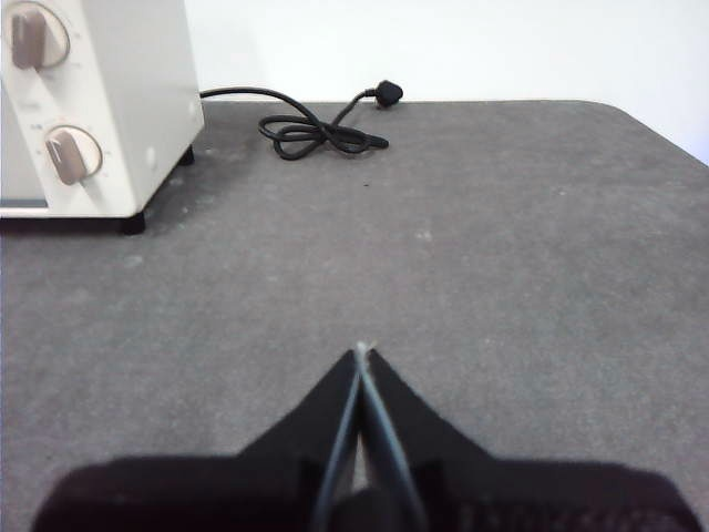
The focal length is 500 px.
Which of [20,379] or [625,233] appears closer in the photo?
[20,379]

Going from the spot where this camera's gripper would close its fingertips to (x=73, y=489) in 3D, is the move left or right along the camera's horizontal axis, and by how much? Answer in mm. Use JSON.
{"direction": "left", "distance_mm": 30}

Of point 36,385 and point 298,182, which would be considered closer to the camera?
point 36,385

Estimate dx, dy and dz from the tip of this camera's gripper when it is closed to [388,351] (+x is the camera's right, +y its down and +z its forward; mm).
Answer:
(15, 26, 164)

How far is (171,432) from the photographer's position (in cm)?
24.8

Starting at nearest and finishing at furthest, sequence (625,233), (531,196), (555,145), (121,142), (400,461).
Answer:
(400,461)
(121,142)
(625,233)
(531,196)
(555,145)

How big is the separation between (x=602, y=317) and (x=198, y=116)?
0.419 m

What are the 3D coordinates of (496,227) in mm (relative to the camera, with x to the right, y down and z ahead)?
(113, -31, 424)

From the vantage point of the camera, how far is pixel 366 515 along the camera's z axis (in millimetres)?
104

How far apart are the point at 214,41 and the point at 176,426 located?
584mm

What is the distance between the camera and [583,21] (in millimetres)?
677

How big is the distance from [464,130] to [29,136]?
0.464 metres

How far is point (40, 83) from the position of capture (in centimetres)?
31.2

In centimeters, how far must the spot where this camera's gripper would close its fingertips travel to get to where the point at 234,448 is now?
13.9

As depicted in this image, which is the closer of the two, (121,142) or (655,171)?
(121,142)

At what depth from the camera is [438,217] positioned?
1.437 feet

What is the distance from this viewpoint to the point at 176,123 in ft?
1.478

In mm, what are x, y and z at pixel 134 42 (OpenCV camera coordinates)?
(-165, -160, 362)

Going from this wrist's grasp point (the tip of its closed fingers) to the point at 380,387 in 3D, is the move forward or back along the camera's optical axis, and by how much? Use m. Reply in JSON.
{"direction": "back", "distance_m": 0.030}

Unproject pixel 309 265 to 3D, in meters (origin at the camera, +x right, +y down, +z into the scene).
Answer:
(-0.040, 0.001, 0.373)

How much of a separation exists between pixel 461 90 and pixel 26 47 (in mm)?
568

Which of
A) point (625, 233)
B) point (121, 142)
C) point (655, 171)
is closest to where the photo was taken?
point (121, 142)

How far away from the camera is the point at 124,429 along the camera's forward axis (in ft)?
0.816

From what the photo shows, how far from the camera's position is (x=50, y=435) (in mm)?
245

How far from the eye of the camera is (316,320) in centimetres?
32.0

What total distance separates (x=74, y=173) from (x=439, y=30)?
52.0cm

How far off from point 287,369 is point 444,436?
0.686ft
